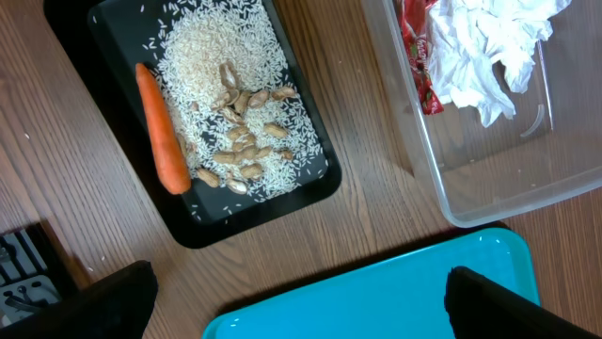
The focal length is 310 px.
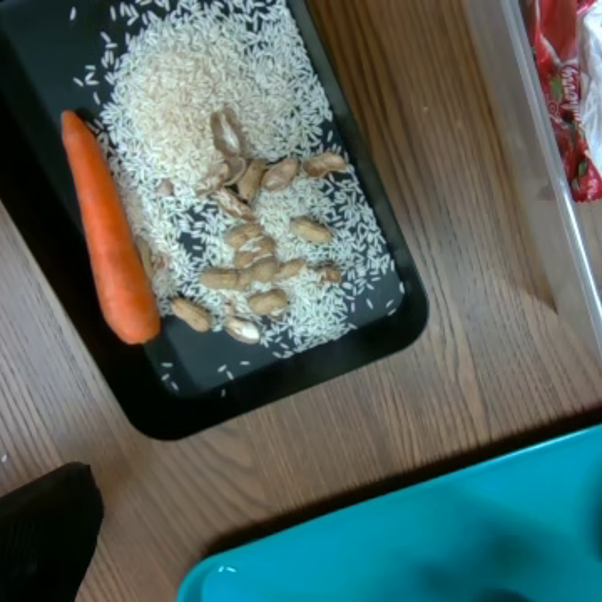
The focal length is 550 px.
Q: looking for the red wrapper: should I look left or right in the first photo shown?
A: right
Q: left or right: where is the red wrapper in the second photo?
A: right
